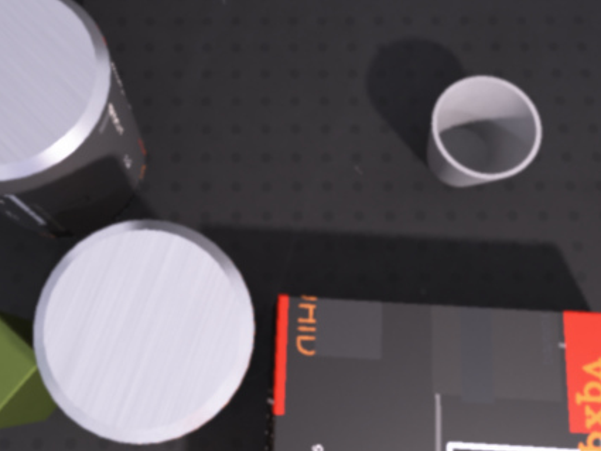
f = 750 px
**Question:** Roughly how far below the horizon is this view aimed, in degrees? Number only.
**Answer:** 77

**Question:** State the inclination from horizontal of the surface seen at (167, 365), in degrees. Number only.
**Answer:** 0

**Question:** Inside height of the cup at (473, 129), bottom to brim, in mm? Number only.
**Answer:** 40

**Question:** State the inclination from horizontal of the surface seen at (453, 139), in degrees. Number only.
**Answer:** 0

